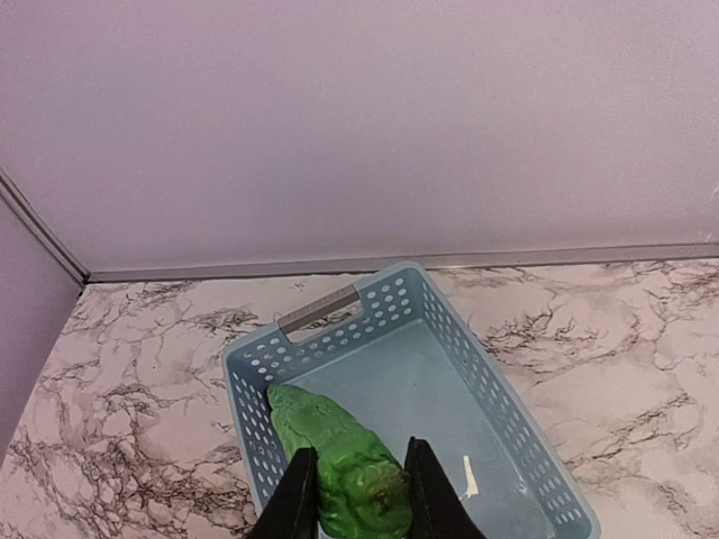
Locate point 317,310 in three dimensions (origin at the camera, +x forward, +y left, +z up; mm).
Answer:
(357, 31, -41)

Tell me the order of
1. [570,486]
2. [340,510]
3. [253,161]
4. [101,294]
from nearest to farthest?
[340,510], [570,486], [253,161], [101,294]

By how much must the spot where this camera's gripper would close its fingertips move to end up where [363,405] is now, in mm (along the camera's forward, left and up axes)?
(271, -10, -86)

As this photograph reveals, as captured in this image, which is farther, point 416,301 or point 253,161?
point 253,161

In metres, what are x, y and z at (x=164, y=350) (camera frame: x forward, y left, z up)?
(0.484, 0.257, -0.117)

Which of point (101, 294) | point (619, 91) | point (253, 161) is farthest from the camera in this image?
point (101, 294)

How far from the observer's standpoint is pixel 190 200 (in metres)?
0.493

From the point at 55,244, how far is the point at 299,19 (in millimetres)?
675

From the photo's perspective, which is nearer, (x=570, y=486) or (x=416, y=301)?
(x=570, y=486)

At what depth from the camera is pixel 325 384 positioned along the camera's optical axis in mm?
391

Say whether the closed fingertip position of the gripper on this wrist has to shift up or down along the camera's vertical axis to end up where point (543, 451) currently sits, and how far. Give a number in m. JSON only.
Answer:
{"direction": "down", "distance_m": 0.078}

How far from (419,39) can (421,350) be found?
300 millimetres

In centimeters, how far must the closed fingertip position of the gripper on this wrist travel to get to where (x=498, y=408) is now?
23.7

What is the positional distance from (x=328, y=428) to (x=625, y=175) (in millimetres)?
412

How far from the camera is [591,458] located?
0.269 metres

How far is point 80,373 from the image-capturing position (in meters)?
0.496

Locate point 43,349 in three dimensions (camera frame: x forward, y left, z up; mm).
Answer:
(600, 625, -169)

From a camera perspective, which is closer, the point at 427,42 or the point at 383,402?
the point at 427,42

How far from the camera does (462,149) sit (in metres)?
0.371

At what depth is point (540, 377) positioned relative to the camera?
33.6 centimetres

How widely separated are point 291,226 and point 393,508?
44.4 cm

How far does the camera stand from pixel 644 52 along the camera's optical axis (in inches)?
9.51

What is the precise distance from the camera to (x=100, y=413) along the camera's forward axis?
43.4 cm

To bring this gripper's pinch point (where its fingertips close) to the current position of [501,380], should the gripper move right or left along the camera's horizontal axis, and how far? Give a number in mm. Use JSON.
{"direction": "right", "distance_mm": 110}

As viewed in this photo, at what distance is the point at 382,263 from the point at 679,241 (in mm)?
411

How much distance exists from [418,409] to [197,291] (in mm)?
365

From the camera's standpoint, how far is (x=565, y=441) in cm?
28.8
